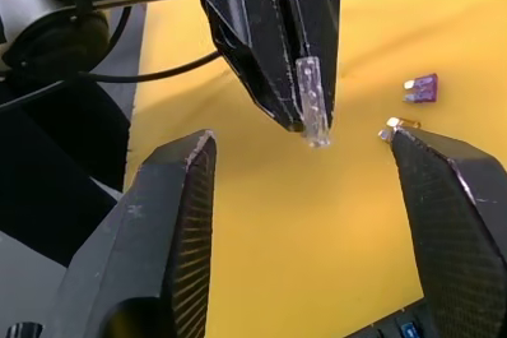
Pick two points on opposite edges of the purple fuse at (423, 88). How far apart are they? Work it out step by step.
Real size: about 1.8 cm
Opposite edges: (405, 88), (437, 88)
Size in pixels = 437 - 405 = 32 px
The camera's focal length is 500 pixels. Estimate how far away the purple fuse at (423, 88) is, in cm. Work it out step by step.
Depth = focal length * real size / size in pixels = 500 * 1.8 / 32 = 28.1 cm
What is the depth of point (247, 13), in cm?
12.3
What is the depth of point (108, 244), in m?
0.064
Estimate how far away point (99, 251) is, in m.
0.063
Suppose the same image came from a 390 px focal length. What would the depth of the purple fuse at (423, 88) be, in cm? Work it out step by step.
Depth = focal length * real size / size in pixels = 390 * 1.8 / 32 = 21.9 cm
